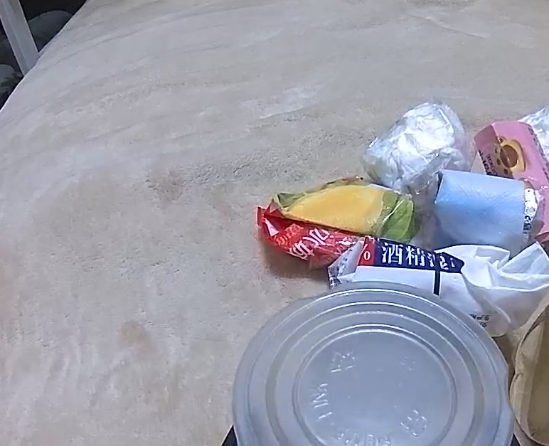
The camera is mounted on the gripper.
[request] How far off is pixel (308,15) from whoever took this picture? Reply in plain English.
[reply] About 49.6 centimeters from the camera.
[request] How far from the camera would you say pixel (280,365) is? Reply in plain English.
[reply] 8.5 centimeters, roughly.
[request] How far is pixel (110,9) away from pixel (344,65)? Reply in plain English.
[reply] It's about 68.9 centimeters.
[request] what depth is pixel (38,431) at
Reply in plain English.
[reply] Approximately 15.8 centimeters.
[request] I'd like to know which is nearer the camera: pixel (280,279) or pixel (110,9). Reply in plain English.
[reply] Looks like pixel (280,279).
